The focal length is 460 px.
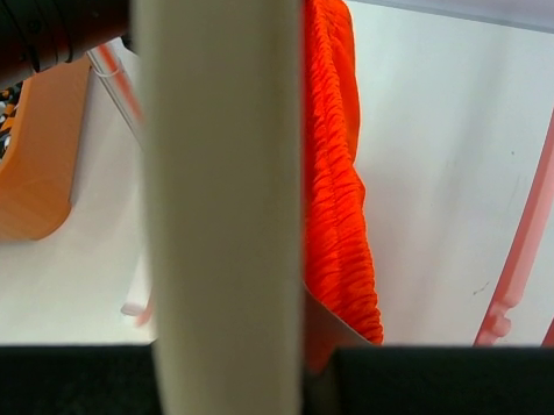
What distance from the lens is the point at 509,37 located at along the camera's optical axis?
2.181ft

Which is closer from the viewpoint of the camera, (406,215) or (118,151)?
(406,215)

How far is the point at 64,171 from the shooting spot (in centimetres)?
58.6

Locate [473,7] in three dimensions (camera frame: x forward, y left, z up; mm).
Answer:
(686, -296, 302)

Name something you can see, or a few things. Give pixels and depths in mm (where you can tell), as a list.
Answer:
- orange waistband [332, 155]
- basket [20, 184]: 488 mm

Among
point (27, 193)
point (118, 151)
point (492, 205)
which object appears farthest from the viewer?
point (118, 151)

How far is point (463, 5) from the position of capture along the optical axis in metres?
0.687

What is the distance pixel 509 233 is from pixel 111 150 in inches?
21.17

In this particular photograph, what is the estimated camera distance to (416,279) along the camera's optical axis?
541 mm

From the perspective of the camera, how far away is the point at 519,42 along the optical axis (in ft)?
2.164

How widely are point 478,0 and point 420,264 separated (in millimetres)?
415

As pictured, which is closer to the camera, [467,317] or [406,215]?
[467,317]

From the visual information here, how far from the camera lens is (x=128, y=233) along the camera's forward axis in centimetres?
59.4

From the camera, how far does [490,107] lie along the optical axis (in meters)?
0.622

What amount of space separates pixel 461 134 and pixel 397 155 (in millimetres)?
92

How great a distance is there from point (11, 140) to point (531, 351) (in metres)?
0.528

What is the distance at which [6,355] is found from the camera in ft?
0.111

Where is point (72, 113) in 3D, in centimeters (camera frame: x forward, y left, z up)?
(60.6, 27.6, 12.7)
